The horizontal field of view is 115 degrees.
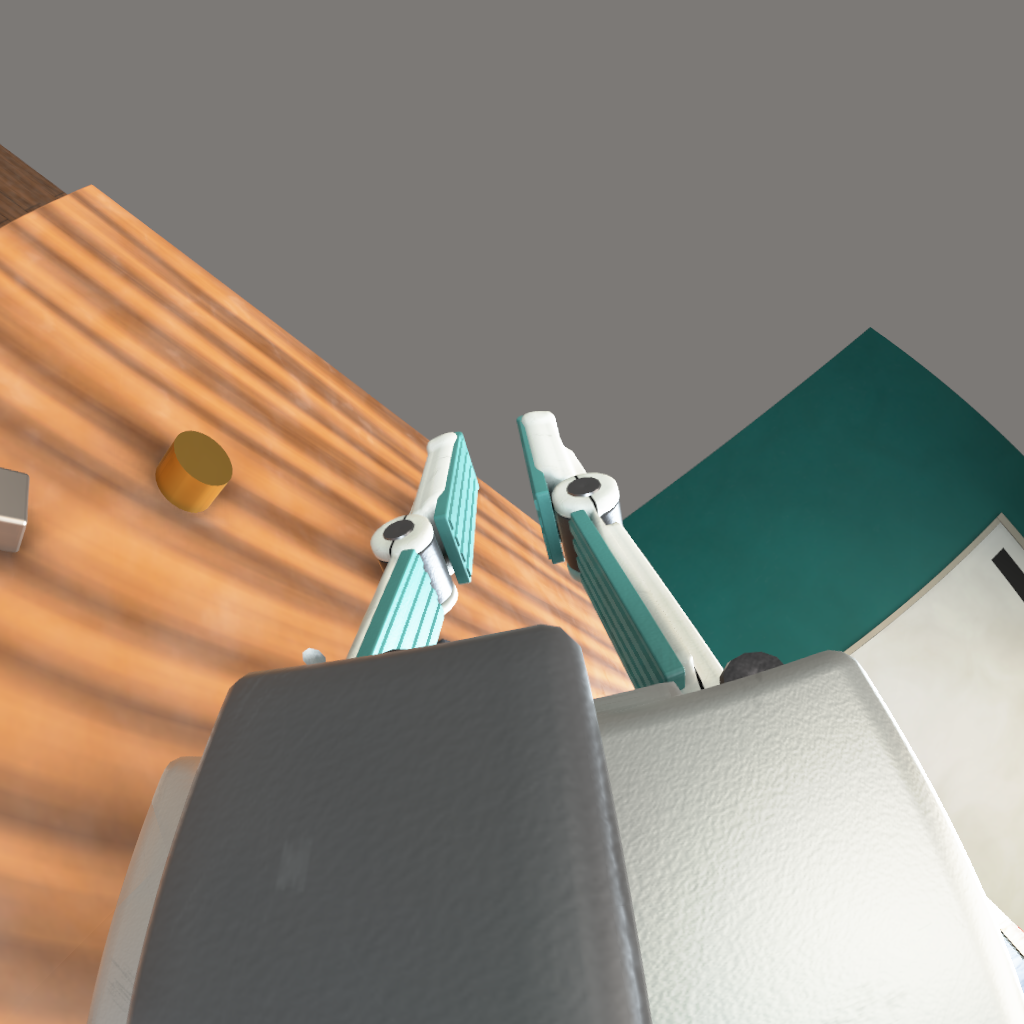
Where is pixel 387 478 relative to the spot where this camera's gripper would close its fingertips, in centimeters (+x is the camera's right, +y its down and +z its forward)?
(-10.4, -1.7, 26.4)

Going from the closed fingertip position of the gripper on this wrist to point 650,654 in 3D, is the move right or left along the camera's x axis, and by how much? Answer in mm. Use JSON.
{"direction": "right", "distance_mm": 28}

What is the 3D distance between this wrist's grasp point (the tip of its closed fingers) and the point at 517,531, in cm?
47.9

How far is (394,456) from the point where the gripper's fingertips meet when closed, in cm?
32.7

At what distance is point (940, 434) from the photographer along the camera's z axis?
198.8 centimetres

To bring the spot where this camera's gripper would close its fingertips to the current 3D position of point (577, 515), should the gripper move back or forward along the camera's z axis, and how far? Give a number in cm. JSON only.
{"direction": "back", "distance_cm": 5.4}

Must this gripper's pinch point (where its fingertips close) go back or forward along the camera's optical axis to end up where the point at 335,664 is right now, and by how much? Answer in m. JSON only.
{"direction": "back", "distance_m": 0.134}

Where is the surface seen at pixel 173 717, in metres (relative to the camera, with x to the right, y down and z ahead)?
(-0.127, 0.077, 0.151)

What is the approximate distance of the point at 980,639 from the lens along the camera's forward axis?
4.994ft

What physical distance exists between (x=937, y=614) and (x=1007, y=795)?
92.1 cm

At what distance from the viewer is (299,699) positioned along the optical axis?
0.115 feet

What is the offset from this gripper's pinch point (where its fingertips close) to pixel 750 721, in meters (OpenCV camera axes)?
(0.029, 0.035, -0.127)

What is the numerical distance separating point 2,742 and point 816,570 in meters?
2.677

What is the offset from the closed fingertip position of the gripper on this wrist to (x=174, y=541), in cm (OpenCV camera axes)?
(-15.3, 2.7, 2.9)

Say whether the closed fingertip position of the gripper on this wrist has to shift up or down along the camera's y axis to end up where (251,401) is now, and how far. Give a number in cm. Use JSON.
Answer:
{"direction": "up", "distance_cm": 6.6}

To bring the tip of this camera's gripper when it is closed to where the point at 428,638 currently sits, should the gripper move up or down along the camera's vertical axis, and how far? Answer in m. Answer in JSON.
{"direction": "down", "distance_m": 0.044}

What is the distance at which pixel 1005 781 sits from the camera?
1182 mm

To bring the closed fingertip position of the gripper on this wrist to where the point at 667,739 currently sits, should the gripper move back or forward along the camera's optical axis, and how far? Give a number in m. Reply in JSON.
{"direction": "back", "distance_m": 0.125}

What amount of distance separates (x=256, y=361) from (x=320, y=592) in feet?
0.697

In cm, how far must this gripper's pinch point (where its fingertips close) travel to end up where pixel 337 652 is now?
14.8
